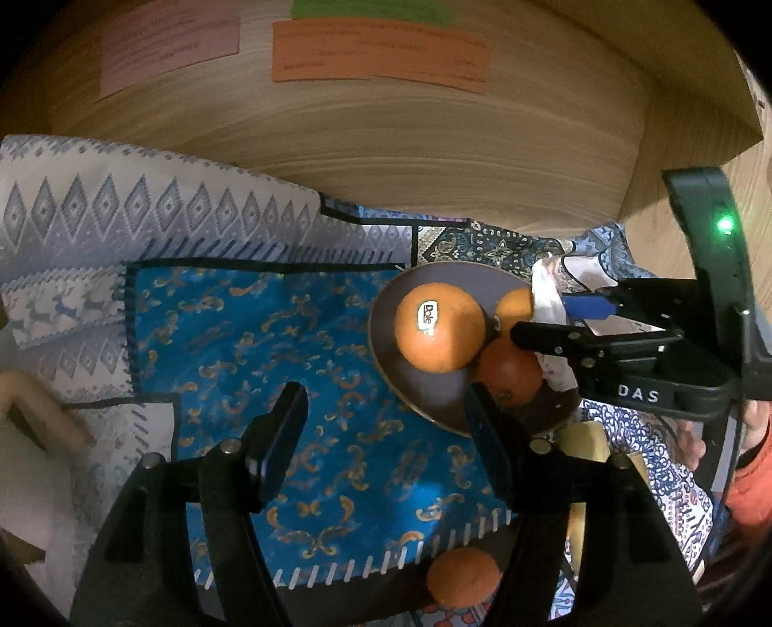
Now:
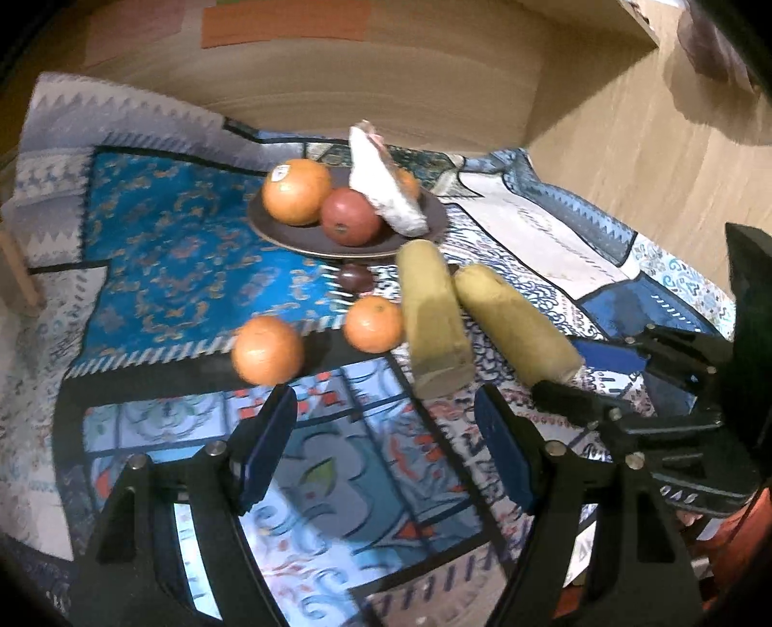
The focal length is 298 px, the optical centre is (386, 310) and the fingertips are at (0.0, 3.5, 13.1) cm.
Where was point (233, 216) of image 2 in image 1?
[344, 341]
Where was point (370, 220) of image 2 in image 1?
[535, 385]
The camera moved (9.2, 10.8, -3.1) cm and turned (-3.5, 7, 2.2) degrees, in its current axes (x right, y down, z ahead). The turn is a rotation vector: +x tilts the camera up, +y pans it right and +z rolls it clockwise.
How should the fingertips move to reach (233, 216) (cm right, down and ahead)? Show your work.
Same point in image 1: (344, 341)
Lens distortion: too large to triangulate
Depth by eye ≈ 26.2 cm
Right of the camera ≈ -15.4 cm
Down from the camera ≈ -9.6 cm
Offset = (right, down, depth) − fingertips = (-15.4, -9.6, 26.2) − (0.0, 3.5, 13.1) = (-15.4, -13.1, 13.1) cm
Between the fingers? no
